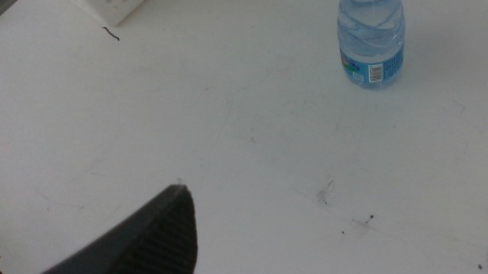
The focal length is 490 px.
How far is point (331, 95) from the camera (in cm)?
53.2
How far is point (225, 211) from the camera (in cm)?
47.8
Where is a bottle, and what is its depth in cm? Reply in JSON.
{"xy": [371, 22], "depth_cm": 42.9}
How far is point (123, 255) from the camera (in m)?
0.085
